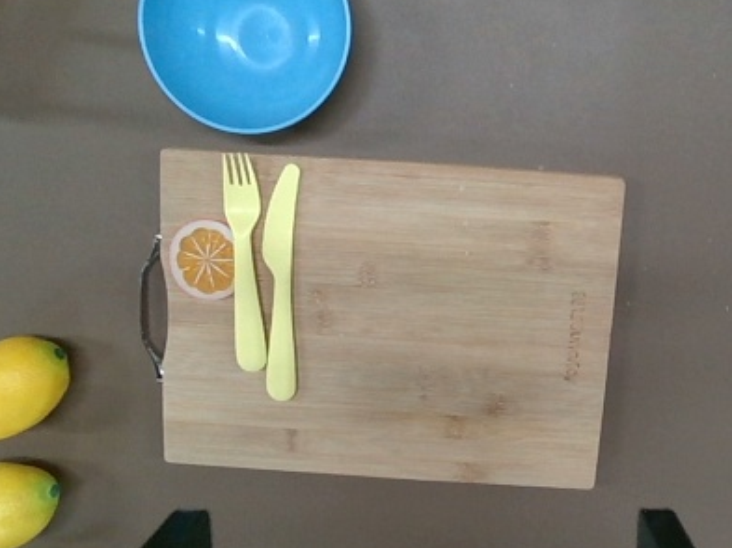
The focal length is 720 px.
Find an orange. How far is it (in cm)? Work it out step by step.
Position in the image: (202, 245)
Opposite edges: (201, 220), (201, 299)
Size in the image = 299 - 220 = 79 px
True size ≈ 5.6 cm
Depth = focal length × true size / size in the image = 720 × 5.6 / 79 = 51.0 cm
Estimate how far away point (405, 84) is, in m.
0.51
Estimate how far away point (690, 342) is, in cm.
53.7
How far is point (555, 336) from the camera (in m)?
0.53
